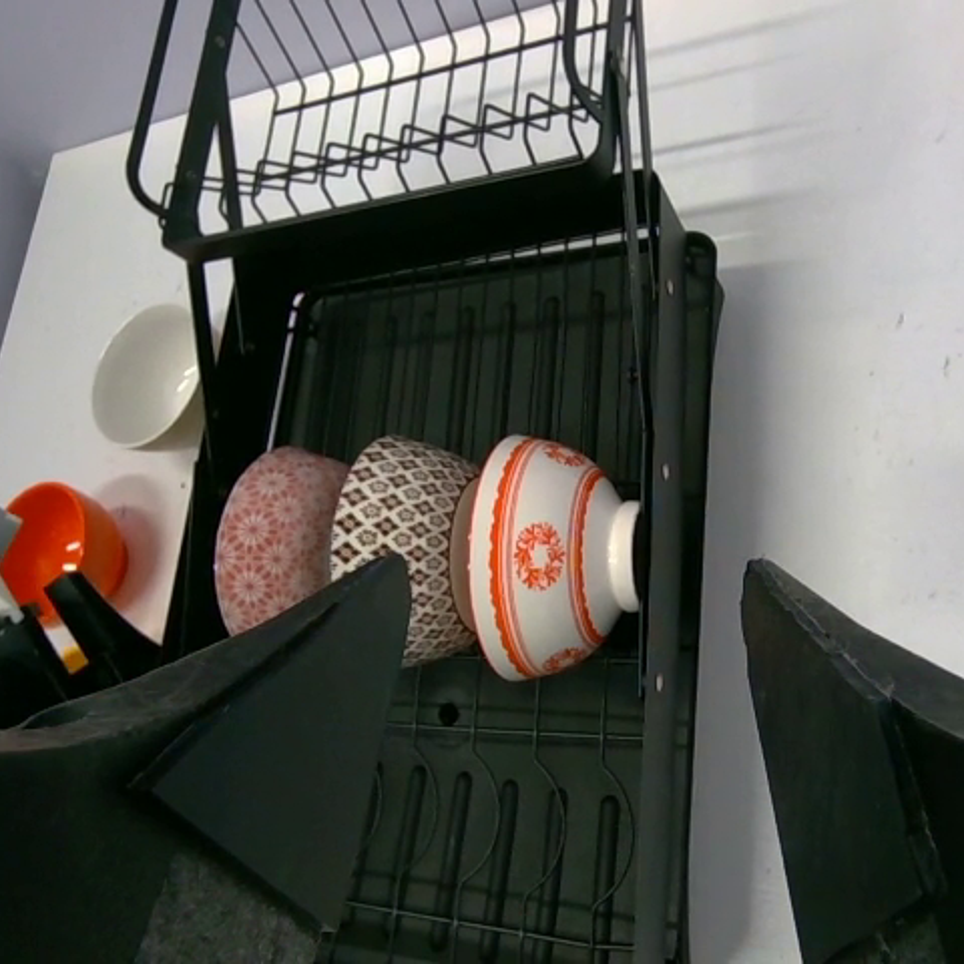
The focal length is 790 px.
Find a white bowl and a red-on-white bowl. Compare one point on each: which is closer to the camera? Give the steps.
White bowl: at (147, 372), depth ≈ 61.0 cm
Red-on-white bowl: at (553, 531), depth ≈ 32.5 cm
Depths: 32.5 < 61.0
Answer: red-on-white bowl
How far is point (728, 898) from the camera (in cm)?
39.1
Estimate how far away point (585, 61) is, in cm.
56.9
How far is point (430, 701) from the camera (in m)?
0.457
